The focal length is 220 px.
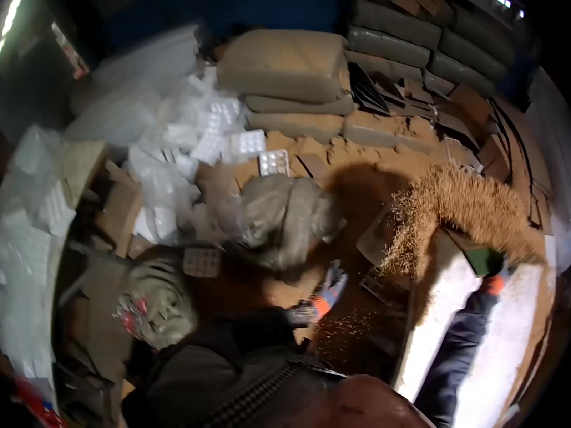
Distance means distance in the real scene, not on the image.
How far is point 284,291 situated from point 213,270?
18.22 inches

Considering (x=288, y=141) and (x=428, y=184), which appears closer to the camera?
(x=428, y=184)

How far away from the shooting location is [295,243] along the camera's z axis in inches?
44.77

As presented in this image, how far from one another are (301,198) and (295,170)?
0.277 meters

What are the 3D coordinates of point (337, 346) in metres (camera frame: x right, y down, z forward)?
(0.212, 0.504, 0.711)

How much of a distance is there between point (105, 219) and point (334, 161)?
6.688 ft

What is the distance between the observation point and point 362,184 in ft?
4.933

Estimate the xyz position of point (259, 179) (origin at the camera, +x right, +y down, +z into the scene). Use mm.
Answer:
(-153, -201, 1266)

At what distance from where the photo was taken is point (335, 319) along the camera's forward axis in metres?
0.723

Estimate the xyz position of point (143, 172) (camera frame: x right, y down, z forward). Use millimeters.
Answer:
(-920, -272, 1187)

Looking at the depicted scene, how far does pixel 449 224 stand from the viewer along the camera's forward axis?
1.703 ft

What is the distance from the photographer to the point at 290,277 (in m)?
1.181

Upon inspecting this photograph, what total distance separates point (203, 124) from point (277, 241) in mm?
1110

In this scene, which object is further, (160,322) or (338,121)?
(338,121)

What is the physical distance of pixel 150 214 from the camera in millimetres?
1275

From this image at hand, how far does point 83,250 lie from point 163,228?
1.826 ft

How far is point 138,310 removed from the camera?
3.009 feet

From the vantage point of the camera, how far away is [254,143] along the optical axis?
148.7cm

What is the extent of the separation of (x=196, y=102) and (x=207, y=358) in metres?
1.813

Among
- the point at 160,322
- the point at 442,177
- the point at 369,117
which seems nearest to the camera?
the point at 442,177

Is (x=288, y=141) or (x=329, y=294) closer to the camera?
(x=329, y=294)

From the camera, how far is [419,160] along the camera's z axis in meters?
1.323

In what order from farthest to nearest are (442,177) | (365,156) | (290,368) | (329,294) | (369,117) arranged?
(365,156), (369,117), (442,177), (329,294), (290,368)
